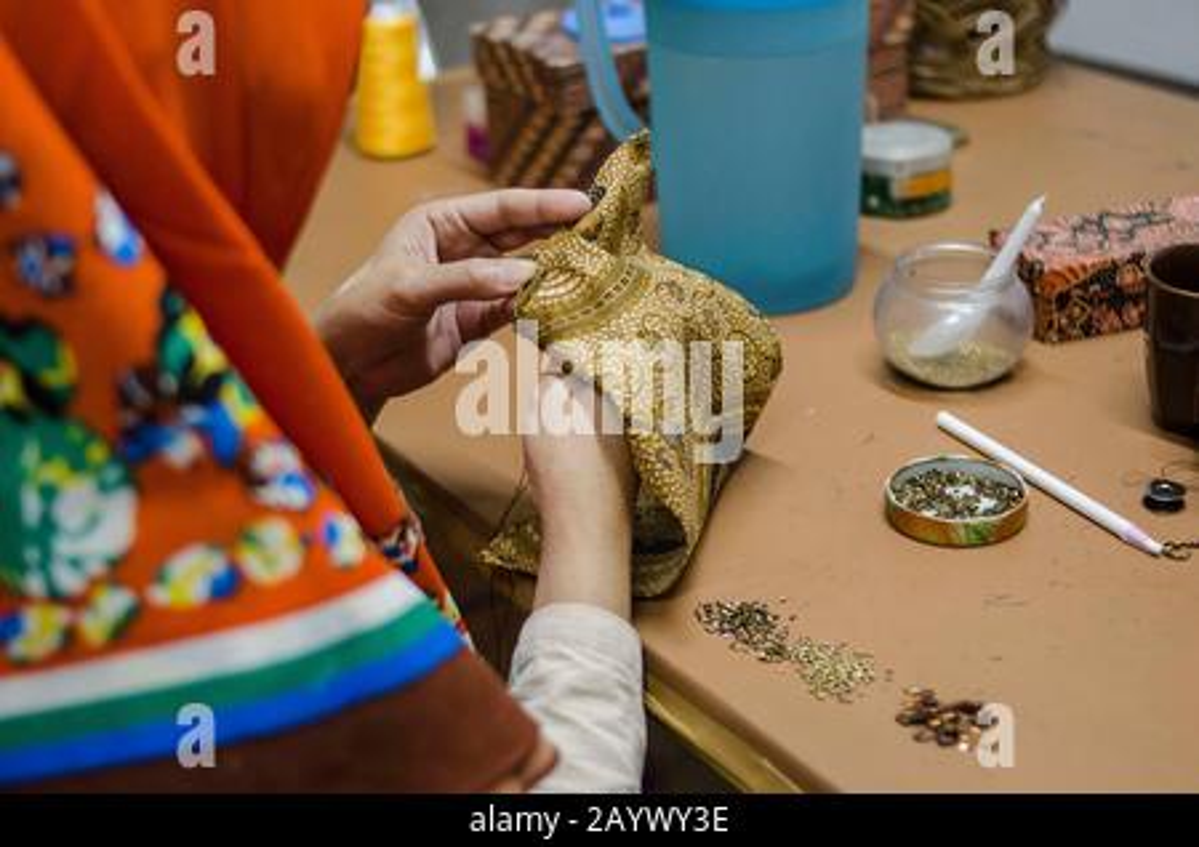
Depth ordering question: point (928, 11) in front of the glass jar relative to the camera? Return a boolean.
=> False
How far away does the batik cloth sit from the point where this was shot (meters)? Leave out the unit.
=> 1.33
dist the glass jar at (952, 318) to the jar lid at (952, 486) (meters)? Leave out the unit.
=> 0.16
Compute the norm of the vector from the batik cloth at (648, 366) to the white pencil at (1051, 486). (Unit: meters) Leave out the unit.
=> 0.24
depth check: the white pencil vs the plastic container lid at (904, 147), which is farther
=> plastic container lid
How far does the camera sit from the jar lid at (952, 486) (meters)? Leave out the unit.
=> 1.37
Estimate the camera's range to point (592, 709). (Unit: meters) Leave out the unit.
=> 1.22
